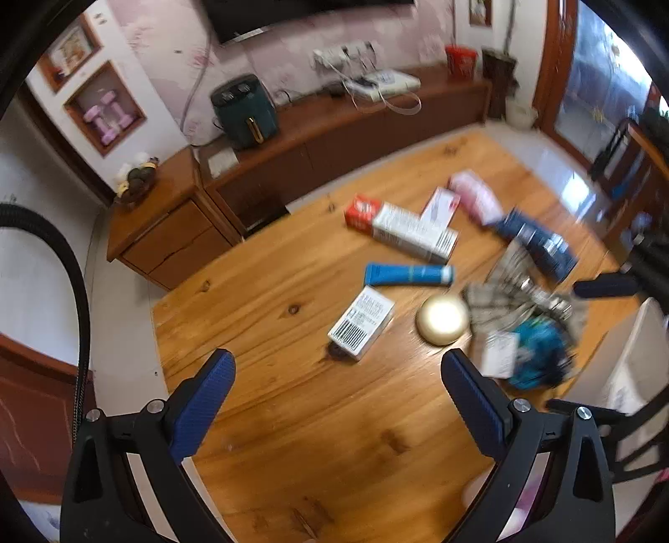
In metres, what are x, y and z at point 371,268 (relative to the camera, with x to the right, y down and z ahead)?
(0.042, -0.011, 0.273)

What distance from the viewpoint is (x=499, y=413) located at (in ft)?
0.202

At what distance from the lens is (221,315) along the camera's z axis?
0.293 m

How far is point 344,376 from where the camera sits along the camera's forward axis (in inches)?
9.40

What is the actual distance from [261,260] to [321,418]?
0.660ft

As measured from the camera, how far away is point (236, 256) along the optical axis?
32.9 cm

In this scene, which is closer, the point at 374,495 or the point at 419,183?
the point at 374,495

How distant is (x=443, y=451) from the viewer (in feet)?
0.620

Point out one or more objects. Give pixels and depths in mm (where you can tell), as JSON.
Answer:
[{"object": "clutter mid-desk", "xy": [259, 318], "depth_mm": 283}, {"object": "barcoded box", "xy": [362, 328]}]

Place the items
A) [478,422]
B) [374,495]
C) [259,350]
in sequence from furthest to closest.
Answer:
[259,350] → [374,495] → [478,422]

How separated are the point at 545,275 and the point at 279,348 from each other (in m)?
0.326

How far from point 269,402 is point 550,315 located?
31.4 centimetres

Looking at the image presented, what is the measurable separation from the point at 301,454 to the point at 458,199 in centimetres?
34.6

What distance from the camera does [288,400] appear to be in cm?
23.7

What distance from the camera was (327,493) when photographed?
0.607ft

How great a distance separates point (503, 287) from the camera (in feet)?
0.774

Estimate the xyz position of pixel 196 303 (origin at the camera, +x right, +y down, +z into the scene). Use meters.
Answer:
(-0.181, 0.032, 0.307)
